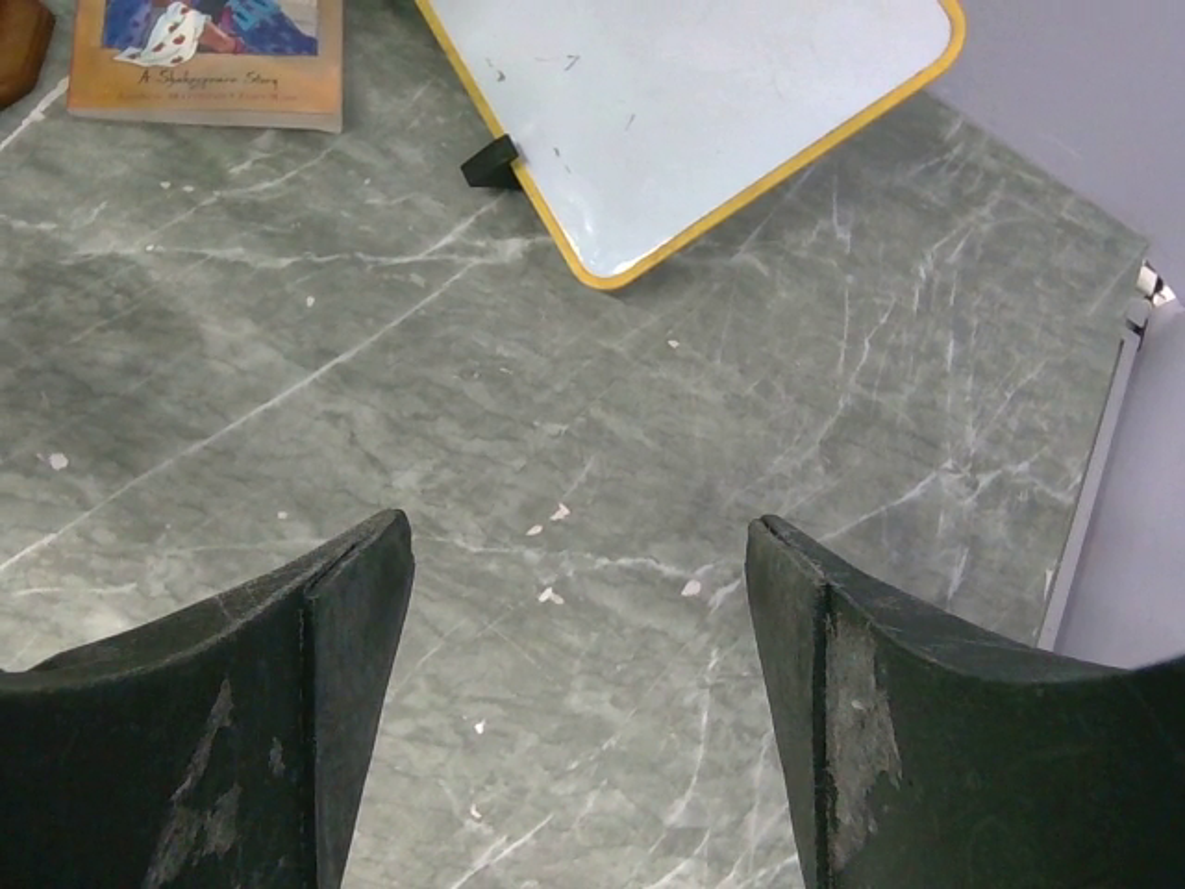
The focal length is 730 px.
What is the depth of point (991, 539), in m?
0.422
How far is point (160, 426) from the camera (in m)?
0.333
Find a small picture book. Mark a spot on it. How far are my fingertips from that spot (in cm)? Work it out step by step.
Where the fingertips would meet: at (591, 521), depth: about 14.9 cm
Small picture book: at (224, 63), depth: about 37.5 cm
Ahead = object depth - fingertip depth = 37.5 - 14.9 = 22.6 cm
Right of the fingertips: about -19.6 cm
Down from the fingertips: about -21.2 cm
Straight-line distance = sqrt(ahead^2 + right^2 + down^2) = sqrt(22.6^2 + (-19.6)^2 + (-21.2)^2) = 36.7 cm
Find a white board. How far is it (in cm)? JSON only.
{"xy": [652, 115], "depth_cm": 36.1}
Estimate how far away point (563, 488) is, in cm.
37.0
